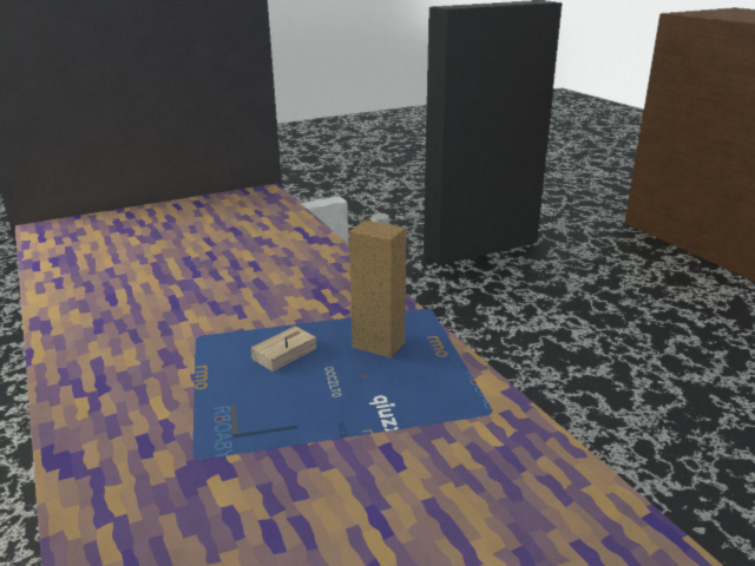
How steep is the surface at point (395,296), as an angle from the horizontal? About 90°.
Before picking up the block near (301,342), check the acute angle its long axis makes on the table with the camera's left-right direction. About 46°.
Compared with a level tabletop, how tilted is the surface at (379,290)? About 90°.
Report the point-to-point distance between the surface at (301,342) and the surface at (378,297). About 15 cm.
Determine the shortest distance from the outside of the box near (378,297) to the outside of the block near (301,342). About 6 cm.
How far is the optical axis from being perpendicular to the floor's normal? About 27°.
